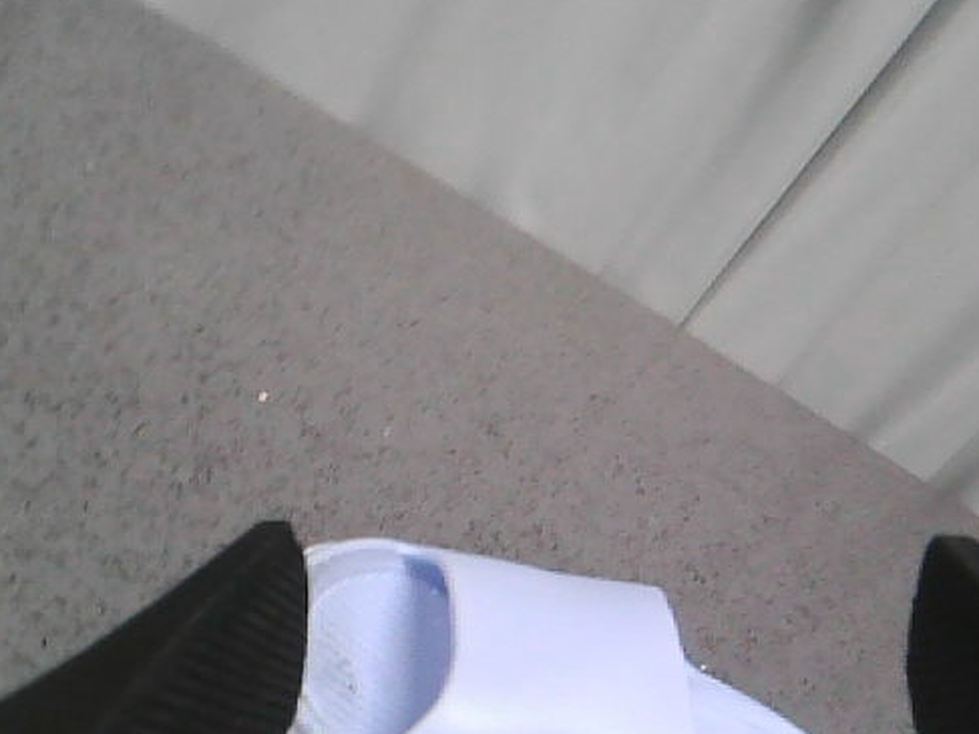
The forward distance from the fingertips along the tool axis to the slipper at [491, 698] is 11.8 cm.
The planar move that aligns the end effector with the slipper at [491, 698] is 3.3 cm left and 11.9 cm down.
